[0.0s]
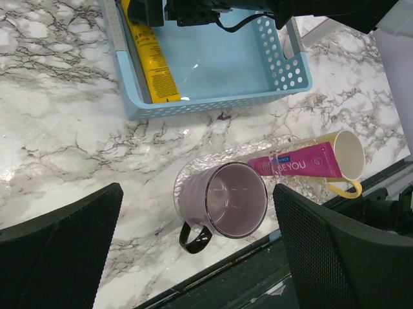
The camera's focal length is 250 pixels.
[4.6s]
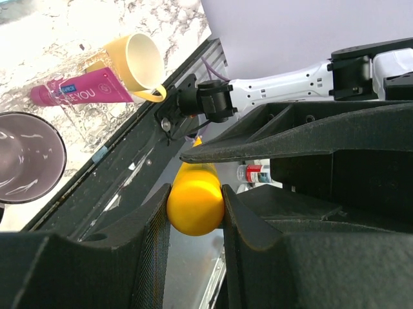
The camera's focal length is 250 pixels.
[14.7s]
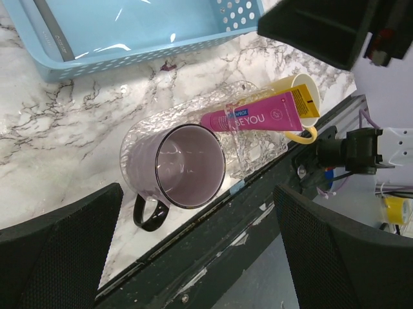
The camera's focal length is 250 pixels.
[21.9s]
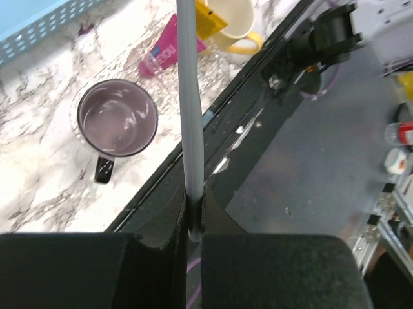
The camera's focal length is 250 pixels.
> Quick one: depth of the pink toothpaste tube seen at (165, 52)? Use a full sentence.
The pink toothpaste tube seen at (165, 52) is at a depth of 29.5 cm.
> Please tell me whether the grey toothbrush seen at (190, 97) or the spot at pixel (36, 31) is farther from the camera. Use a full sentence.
For the grey toothbrush seen at (190, 97) versus the spot at pixel (36, 31), the deeper object is the spot at pixel (36, 31).
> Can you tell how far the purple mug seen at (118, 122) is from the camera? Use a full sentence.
From the viewpoint of this photo, the purple mug seen at (118, 122) is 36.0 cm away.
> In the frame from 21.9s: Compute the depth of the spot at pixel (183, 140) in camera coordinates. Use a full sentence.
From the look of it, the spot at pixel (183, 140) is 10.5 cm from the camera.
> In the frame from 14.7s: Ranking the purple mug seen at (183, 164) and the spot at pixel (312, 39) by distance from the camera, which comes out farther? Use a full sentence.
Of the purple mug seen at (183, 164) and the spot at pixel (312, 39), the more distant from the viewpoint is the purple mug seen at (183, 164).
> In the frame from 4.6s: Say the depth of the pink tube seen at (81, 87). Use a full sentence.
In camera coordinates, the pink tube seen at (81, 87) has a depth of 28.0 cm.
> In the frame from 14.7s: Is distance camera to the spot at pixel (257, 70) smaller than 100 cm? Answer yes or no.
Yes.
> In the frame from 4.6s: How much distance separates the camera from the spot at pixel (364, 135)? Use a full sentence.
Measured from the camera, the spot at pixel (364, 135) is 12.1 cm away.
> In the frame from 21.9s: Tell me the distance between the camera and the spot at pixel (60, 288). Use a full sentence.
Seen from the camera, the spot at pixel (60, 288) lies at a depth of 3.0 cm.
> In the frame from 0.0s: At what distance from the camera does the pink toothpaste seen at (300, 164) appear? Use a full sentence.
The distance from the camera to the pink toothpaste seen at (300, 164) is 32.3 cm.
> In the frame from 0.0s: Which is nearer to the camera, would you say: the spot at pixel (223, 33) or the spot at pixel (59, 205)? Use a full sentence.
Of the spot at pixel (223, 33) and the spot at pixel (59, 205), the one in front from the camera's view is the spot at pixel (59, 205).
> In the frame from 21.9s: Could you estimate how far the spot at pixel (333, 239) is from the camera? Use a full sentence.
The spot at pixel (333, 239) sits 3.4 cm from the camera.
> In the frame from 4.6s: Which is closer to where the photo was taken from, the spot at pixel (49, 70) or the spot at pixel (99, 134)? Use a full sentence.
In the comparison between the spot at pixel (49, 70) and the spot at pixel (99, 134), the closer to the camera is the spot at pixel (49, 70).
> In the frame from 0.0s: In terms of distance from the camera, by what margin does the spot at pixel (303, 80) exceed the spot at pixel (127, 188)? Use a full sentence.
From the viewpoint, the spot at pixel (303, 80) is farther than the spot at pixel (127, 188) by approximately 8.4 cm.
